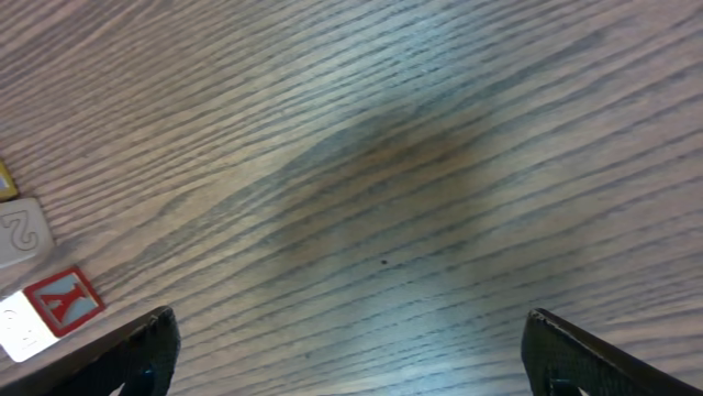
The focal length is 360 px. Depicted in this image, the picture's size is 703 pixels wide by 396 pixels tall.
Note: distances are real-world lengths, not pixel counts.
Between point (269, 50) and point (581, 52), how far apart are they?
0.412 feet

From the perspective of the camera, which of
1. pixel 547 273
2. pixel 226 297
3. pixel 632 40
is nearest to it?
pixel 632 40

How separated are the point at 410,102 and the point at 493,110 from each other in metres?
0.03

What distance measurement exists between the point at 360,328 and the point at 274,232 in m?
0.06

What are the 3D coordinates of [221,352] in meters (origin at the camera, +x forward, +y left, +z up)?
(0.191, 0.069, -0.084)

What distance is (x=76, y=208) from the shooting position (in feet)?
0.61

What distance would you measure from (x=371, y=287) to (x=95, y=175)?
0.498 feet

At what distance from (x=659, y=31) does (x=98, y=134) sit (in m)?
0.25

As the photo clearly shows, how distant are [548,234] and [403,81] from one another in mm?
90

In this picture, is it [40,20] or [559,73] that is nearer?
[559,73]

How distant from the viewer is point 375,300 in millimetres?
171

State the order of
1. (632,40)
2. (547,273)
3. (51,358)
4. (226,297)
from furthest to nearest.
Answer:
(51,358) > (226,297) > (547,273) > (632,40)

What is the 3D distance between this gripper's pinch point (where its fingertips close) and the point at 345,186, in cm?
7.8

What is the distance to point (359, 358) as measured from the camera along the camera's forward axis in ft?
0.59

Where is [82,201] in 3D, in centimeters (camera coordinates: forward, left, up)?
(18.6, 14.0, -0.3)

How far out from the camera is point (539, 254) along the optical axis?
0.15m

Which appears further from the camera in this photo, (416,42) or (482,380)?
(482,380)

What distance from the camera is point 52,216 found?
19.1 centimetres

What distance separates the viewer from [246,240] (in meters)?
0.17

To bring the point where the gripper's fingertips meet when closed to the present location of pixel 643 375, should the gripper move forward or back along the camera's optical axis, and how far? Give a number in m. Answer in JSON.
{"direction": "back", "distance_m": 0.035}

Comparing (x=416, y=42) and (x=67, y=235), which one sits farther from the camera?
(x=67, y=235)

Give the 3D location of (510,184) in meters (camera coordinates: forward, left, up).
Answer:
(0.150, -0.068, 0.005)

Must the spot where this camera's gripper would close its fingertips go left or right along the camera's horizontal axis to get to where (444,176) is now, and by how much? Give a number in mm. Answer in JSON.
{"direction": "right", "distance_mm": 42}

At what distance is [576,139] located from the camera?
142 mm

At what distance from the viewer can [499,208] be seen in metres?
0.15

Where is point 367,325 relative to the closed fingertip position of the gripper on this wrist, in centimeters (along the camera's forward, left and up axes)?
(7.9, -1.0, -2.8)

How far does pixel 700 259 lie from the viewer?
0.472 ft
